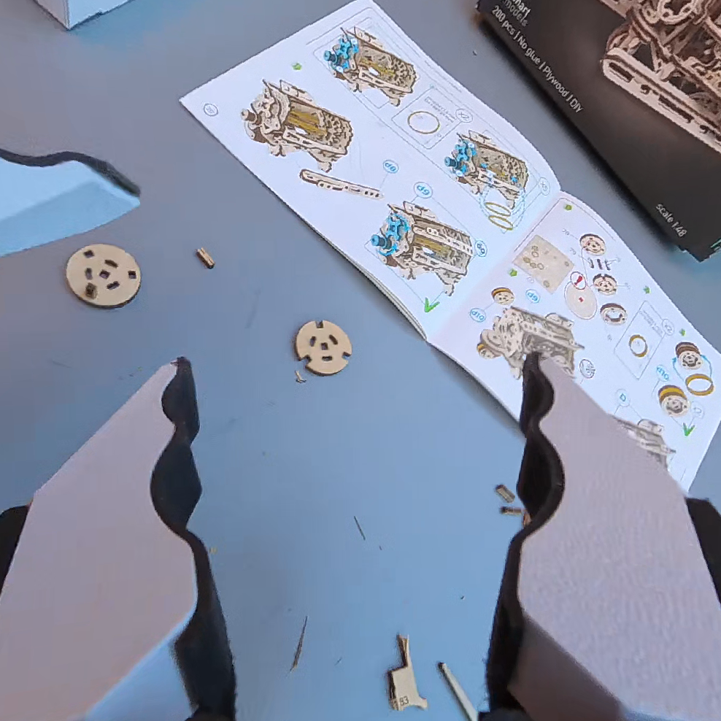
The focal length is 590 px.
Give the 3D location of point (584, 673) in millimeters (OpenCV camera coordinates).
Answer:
(25, 35, 62)

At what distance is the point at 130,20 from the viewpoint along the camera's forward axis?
0.279 m

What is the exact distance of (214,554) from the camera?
205 millimetres

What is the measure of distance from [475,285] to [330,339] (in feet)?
0.276

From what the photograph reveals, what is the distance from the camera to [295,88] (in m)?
0.300

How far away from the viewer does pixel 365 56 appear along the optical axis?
327 mm

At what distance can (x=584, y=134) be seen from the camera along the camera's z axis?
1.213 feet

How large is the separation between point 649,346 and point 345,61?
0.731 ft

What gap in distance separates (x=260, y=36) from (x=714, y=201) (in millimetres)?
256

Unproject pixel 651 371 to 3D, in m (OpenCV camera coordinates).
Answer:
(0.158, 0.008, 0.318)

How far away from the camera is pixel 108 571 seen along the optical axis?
0.076 meters

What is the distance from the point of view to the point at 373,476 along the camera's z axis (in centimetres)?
23.9

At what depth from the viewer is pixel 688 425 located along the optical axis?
31.5cm
